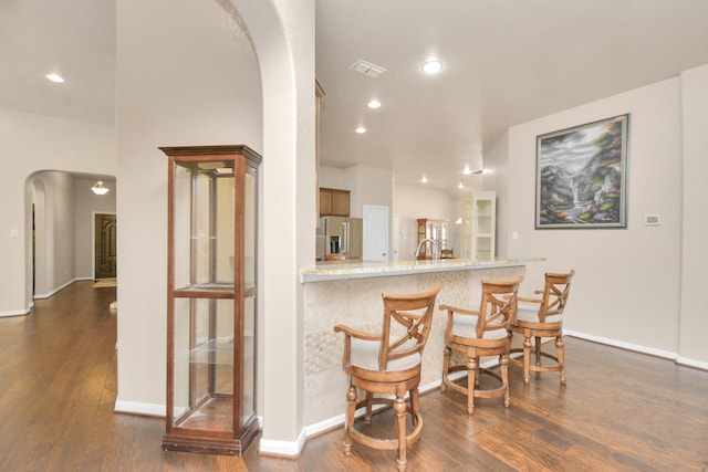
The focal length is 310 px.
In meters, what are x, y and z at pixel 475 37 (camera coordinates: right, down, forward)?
(0.98, -1.62, 2.52)

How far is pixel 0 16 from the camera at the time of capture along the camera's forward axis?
8.29ft

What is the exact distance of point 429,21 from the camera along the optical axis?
2348mm

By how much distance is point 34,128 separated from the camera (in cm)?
477

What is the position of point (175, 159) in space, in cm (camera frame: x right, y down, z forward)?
(-105, -45, 182)

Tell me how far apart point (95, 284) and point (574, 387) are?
394 inches

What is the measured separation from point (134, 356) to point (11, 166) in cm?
478

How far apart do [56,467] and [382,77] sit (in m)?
3.76

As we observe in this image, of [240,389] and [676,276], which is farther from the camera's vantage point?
[676,276]

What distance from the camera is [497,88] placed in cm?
342

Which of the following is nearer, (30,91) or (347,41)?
(347,41)

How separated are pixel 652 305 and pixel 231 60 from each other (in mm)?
4732

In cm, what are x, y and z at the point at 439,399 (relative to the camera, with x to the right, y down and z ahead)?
(66, 126, 239)

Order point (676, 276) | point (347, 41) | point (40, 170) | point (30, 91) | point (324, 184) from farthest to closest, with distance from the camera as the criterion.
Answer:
point (324, 184) → point (40, 170) → point (30, 91) → point (676, 276) → point (347, 41)

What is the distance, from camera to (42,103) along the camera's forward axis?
14.3 ft

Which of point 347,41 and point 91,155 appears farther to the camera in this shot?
point 91,155

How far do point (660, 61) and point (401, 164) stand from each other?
4.52m

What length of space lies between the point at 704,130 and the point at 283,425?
14.7 ft

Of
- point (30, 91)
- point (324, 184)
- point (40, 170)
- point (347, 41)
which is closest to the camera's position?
point (347, 41)

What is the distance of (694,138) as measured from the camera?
3049mm

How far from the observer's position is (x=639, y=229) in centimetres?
349

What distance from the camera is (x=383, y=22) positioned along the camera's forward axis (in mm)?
2357

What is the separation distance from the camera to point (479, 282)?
2889 millimetres
